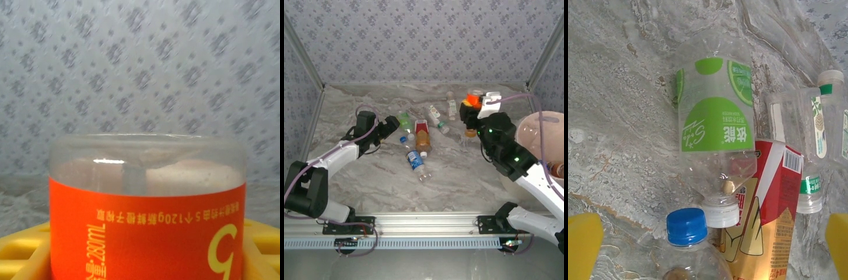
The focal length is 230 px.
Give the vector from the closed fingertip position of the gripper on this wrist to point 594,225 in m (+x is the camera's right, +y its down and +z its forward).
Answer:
(-0.047, -0.001, -0.004)

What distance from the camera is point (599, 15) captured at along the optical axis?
6.80 inches

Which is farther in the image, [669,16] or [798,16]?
[798,16]

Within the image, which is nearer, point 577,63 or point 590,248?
point 590,248

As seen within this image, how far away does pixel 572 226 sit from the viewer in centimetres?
7.7

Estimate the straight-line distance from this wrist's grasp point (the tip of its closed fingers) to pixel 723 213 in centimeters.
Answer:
10.2

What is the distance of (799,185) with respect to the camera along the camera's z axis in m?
0.230

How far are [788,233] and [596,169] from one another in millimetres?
175

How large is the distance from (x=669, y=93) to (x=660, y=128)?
34 millimetres

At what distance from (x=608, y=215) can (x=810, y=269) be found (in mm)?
350

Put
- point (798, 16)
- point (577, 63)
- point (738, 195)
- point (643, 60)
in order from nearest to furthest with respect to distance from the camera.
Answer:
point (577, 63)
point (643, 60)
point (738, 195)
point (798, 16)

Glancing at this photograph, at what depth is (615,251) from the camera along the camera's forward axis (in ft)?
0.563

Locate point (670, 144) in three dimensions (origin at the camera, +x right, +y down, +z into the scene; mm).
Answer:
(-34, 4, 208)

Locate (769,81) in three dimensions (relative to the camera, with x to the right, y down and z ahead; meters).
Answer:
(0.085, -0.082, 0.317)

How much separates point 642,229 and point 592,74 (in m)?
0.126

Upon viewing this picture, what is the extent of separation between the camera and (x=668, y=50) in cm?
21.2

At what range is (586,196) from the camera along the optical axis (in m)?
0.161

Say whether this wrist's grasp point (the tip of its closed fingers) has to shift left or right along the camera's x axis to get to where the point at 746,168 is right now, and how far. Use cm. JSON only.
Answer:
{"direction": "right", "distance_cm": 3.0}

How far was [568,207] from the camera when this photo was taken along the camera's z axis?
0.503 feet

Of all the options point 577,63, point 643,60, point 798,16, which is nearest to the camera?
point 577,63

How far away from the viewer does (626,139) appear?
182 mm

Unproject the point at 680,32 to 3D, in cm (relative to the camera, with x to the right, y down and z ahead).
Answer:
(-2.6, -10.4, 22.2)

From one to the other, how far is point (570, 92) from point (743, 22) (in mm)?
224

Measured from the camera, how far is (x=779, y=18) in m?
0.346

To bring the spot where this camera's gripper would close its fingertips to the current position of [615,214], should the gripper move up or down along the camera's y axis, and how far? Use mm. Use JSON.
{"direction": "down", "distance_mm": 21}

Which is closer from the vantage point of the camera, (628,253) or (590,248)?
(590,248)

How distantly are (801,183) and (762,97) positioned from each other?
0.404 ft
